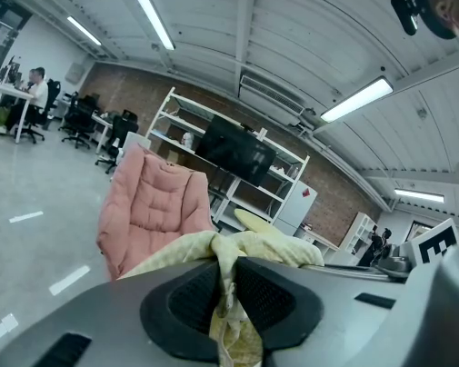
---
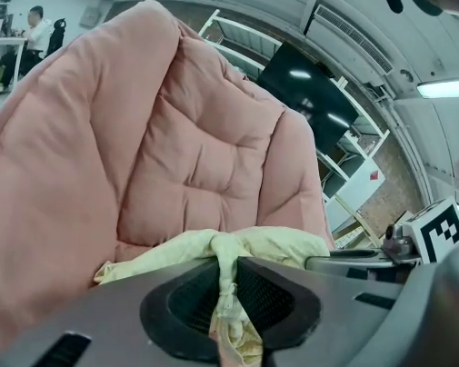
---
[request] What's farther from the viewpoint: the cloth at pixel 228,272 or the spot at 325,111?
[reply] spot at 325,111
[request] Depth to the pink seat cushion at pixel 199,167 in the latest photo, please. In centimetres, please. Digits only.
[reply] 31
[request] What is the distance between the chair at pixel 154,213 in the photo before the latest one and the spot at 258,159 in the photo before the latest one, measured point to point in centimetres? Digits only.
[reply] 181
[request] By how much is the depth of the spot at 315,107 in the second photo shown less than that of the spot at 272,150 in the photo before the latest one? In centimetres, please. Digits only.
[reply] 93
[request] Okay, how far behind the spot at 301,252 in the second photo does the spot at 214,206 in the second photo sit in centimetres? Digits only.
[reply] 18
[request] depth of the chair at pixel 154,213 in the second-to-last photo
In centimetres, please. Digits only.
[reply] 82
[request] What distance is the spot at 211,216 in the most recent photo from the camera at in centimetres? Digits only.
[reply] 32
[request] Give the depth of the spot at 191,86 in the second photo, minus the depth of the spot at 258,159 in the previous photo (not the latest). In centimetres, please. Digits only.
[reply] -198
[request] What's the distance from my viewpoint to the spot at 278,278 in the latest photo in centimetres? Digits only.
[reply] 6
